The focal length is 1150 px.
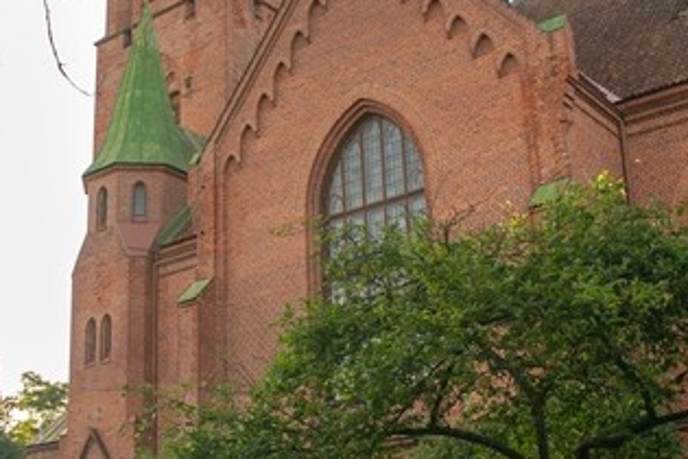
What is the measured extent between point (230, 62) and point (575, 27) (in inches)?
472

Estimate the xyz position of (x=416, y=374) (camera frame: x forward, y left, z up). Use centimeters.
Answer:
(1185, -73, -150)

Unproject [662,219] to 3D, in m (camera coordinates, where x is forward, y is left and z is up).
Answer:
(12.95, -3.50, 0.10)

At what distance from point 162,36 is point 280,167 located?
13057 mm

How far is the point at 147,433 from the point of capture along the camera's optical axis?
3021 cm

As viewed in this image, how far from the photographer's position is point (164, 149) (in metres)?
34.5

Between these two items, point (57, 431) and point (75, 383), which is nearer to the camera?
point (75, 383)

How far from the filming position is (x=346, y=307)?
12.5 m

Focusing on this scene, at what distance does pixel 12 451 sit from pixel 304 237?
12351 mm

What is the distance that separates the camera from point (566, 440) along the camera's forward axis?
13703mm

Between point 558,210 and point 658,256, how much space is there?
1310 mm

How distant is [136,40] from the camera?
37.1 metres

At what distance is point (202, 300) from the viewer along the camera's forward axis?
29.6m

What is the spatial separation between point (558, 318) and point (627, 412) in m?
2.20

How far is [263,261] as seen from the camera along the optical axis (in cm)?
2931

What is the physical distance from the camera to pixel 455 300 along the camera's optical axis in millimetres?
11524

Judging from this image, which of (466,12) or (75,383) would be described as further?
(75,383)

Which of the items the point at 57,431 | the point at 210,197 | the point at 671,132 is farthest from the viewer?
the point at 57,431

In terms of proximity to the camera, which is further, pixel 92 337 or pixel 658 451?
pixel 92 337

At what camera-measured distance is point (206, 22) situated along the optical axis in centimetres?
3911

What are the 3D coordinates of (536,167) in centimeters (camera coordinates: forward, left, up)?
(2438, -399, 129)

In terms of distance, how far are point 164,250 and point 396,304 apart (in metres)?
21.5

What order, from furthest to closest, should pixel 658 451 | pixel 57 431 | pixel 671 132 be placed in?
pixel 57 431 → pixel 671 132 → pixel 658 451
